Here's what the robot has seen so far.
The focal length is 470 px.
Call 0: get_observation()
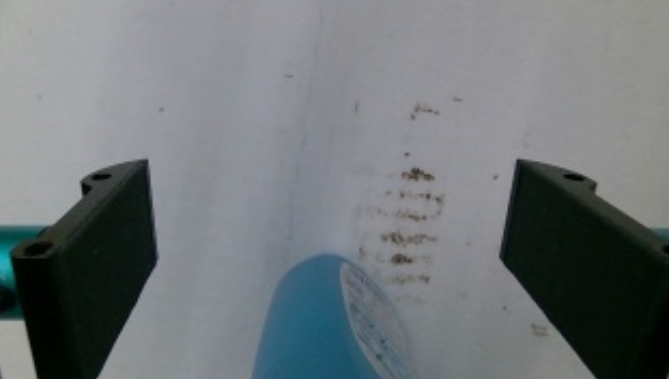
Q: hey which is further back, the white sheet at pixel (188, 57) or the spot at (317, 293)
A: white sheet at pixel (188, 57)
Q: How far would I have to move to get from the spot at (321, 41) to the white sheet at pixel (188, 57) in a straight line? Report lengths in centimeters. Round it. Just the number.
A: 7
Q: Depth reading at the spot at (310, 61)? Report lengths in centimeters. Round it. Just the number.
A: 24
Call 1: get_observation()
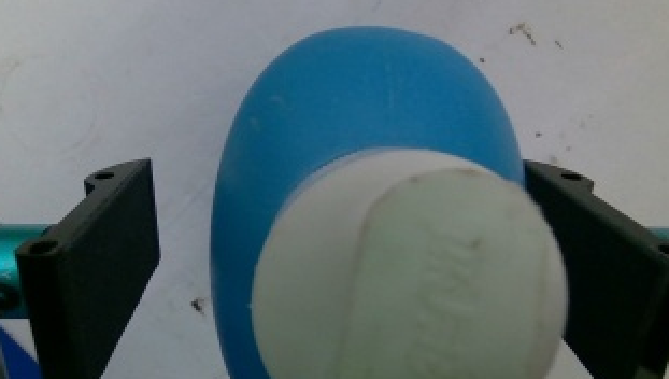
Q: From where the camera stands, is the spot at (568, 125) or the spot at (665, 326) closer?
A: spot at (665, 326)
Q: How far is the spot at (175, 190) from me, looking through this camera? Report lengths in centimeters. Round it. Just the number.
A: 23
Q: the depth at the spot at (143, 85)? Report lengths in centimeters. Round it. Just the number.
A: 22
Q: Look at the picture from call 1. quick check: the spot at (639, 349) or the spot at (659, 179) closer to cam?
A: spot at (639, 349)
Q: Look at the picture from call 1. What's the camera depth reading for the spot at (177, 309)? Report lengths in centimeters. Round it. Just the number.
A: 24
